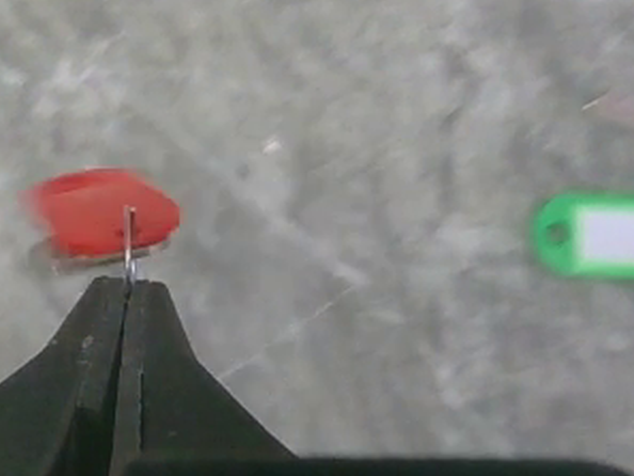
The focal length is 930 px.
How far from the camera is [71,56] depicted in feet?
0.745

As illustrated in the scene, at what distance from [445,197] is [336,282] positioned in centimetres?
3.7

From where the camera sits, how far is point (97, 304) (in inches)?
5.01

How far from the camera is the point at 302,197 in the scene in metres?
0.249

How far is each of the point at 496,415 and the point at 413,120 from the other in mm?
90

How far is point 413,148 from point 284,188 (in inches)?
1.39

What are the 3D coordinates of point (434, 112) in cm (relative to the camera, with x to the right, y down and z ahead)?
(2.9, -3.3, 24.9)

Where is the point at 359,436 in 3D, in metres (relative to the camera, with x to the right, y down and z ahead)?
(0.011, 0.056, 0.273)

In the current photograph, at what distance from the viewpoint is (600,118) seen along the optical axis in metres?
0.258

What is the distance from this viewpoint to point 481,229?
0.857 ft

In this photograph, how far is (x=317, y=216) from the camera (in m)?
0.252

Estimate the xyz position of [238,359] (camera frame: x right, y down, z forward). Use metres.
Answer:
(-0.023, 0.033, 0.259)

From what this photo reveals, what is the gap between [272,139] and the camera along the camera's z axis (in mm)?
243

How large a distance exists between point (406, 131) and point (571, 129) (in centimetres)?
4.4

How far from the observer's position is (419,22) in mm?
241

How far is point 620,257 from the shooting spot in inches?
10.37
